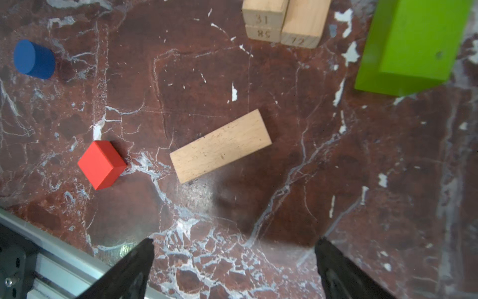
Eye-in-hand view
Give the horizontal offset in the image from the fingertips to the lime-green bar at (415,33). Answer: Roughly 9.2 centimeters to the right for the lime-green bar at (415,33).
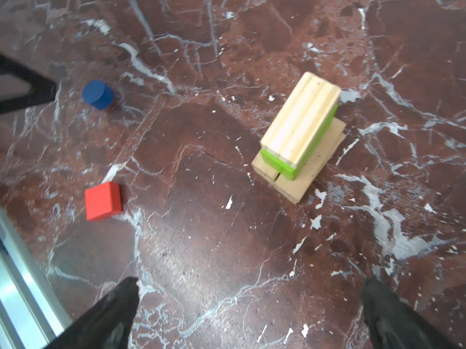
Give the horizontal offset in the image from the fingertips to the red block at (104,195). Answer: Roughly 14.5 centimeters to the left for the red block at (104,195).
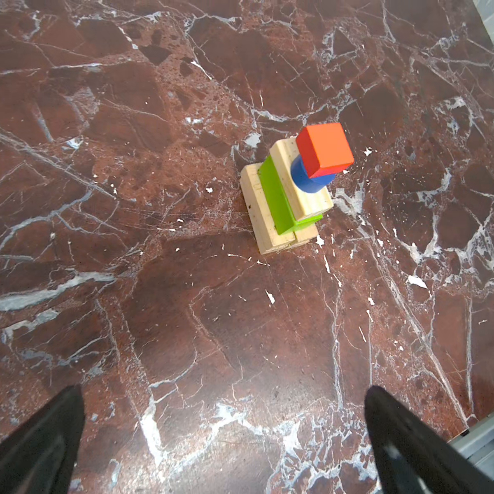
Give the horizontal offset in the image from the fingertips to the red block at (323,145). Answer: Roughly 6.9 centimeters to the right for the red block at (323,145).
